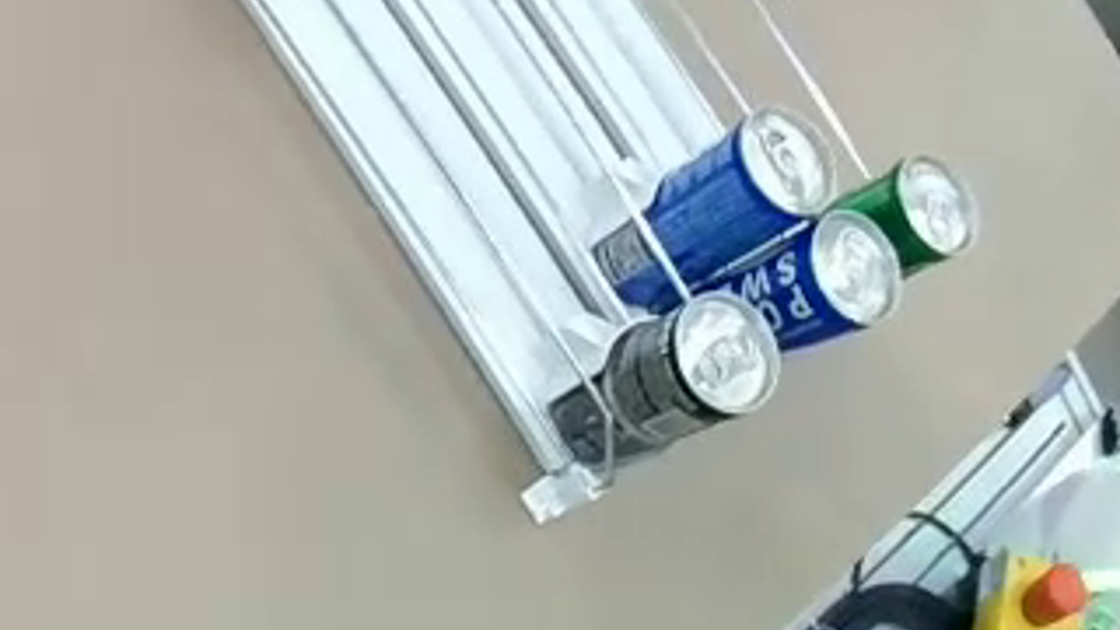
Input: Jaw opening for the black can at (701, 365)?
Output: 5.0 centimeters
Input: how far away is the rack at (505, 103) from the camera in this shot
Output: 62.8 centimeters
